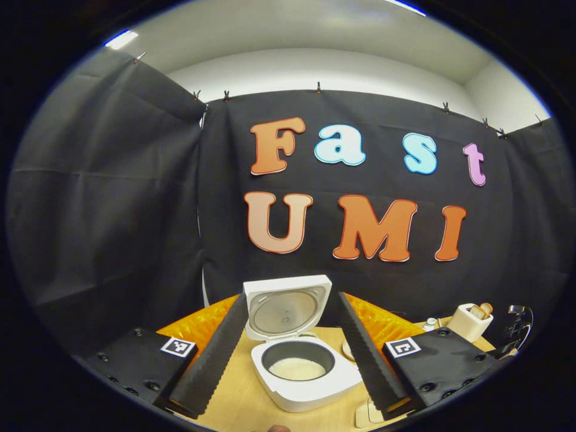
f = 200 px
**Give me the range from the camera to pixel <312, 270>. Roughly is fine.**
0.85 m, roughly.

**How far back from the lens is pixel <332, 180>? Roughly is fine.**
Its depth is about 0.83 m.

**How far from the camera would you say pixel <315, 243> is? Roughly is fine.**
I'd say 0.85 m.

**Is the distance from the camera to pixel <276, 314> greater than the distance to pixel <224, 248>? Return a boolean.**
false

**Would you say pixel <383, 161> lies more than 1 m from where the camera is? Return a boolean.**
false

